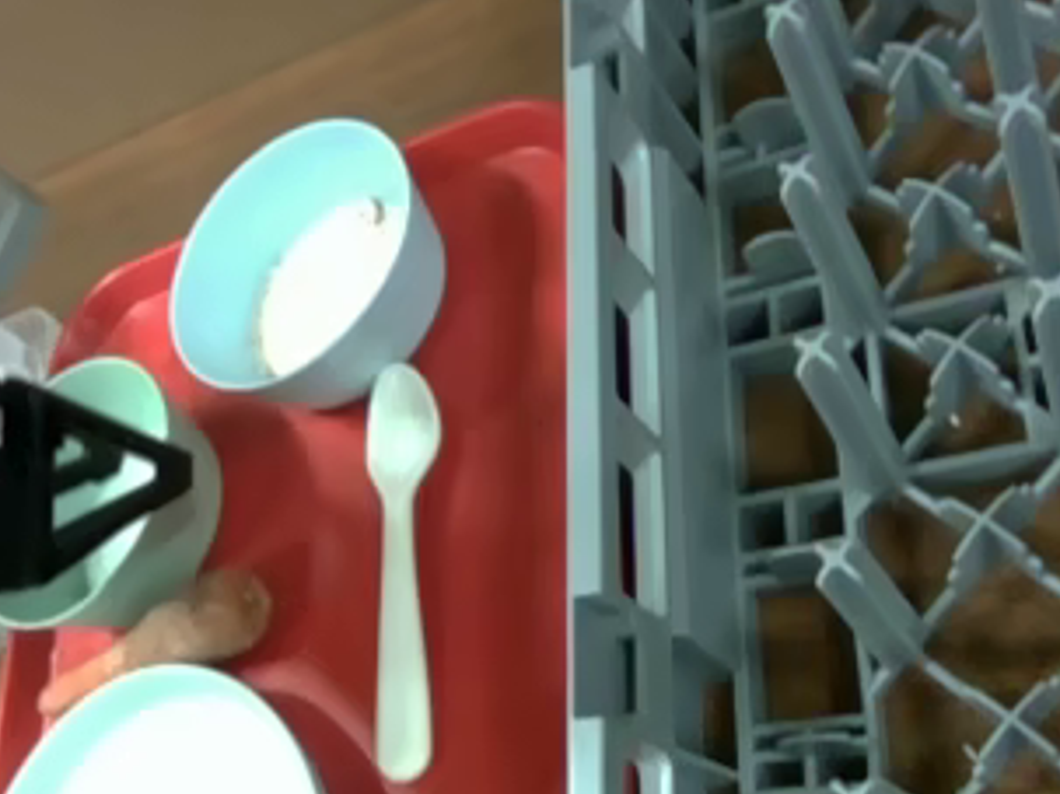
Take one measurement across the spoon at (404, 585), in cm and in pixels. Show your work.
True size ≈ 15.8 cm
Edges: (404, 365), (404, 781)
Size in pixels = 781 − 365 = 416 px
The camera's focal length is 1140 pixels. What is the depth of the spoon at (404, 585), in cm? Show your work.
Distance from the camera = focal length × true size / size in pixels = 1140 × 15.8 / 416 = 43.3 cm
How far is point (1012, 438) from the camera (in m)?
0.316
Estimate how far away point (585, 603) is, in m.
0.268
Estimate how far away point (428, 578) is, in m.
0.412
